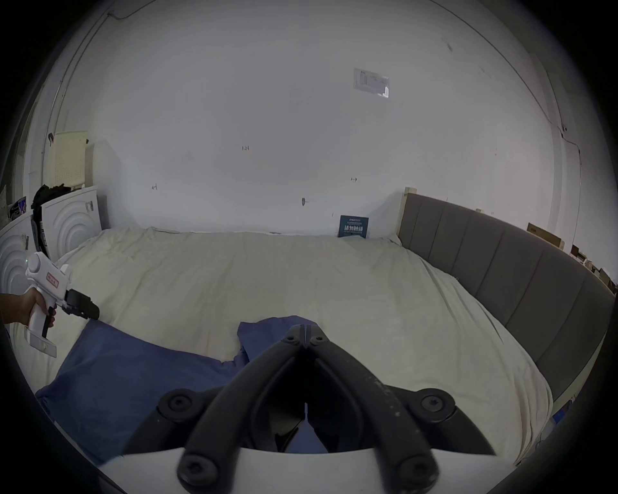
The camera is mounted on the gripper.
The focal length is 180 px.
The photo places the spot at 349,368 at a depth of six centimetres.
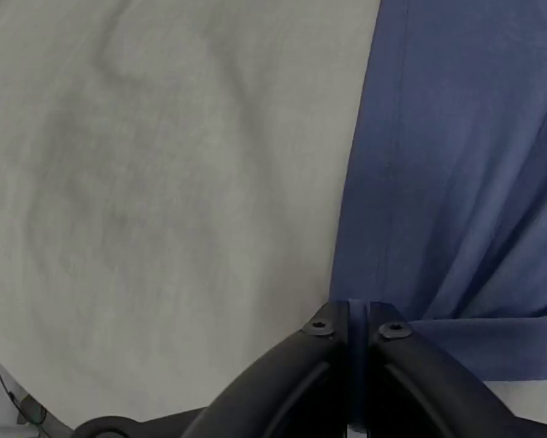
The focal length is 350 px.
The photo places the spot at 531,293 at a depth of eleven centimetres.
